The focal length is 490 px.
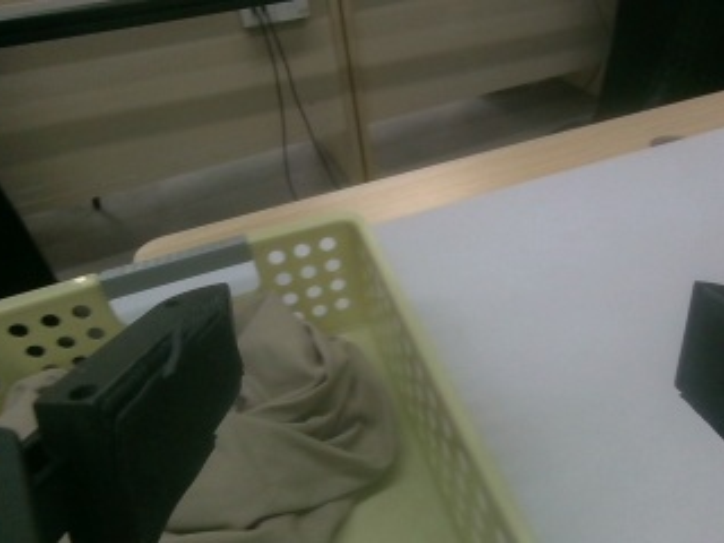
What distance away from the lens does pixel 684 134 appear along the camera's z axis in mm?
502

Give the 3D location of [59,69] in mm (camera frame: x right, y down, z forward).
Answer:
(-686, -464, 1189)

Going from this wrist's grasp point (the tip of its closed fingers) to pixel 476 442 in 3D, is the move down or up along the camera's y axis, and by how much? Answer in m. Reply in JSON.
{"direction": "down", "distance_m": 0.052}

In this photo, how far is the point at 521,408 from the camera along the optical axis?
266mm

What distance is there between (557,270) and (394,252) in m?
0.123

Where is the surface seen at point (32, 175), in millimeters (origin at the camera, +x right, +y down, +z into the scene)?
(-819, -241, 1308)

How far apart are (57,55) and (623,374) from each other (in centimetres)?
134.8

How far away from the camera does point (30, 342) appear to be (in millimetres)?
273

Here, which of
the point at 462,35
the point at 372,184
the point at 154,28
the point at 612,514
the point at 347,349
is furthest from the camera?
the point at 462,35

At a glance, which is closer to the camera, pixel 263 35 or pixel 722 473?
pixel 722 473

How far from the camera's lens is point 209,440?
84 mm

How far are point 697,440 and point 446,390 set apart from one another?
15.5cm

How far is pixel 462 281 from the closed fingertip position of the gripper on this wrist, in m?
0.242

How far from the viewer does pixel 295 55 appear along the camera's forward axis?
4.411 feet

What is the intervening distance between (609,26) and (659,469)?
5.854 ft

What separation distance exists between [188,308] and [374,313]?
20.8 centimetres

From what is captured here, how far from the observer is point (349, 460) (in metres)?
0.229

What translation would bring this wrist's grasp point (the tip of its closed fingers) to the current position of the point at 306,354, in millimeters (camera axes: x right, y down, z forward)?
(-47, 33, 130)

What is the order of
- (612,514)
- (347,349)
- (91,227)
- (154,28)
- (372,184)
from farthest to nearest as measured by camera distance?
(91,227), (154,28), (372,184), (347,349), (612,514)

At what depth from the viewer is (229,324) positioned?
93 mm

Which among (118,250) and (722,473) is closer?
(722,473)

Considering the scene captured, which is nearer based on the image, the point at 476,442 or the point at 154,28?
the point at 476,442

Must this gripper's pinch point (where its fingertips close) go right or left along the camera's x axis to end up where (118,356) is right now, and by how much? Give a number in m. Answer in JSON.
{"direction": "left", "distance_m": 0.054}

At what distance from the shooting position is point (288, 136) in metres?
1.454

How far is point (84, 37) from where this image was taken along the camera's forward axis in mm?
1172

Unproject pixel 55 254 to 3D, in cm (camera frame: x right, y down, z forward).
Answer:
(-95.1, -5.3, 162.6)

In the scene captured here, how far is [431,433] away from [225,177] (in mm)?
1718
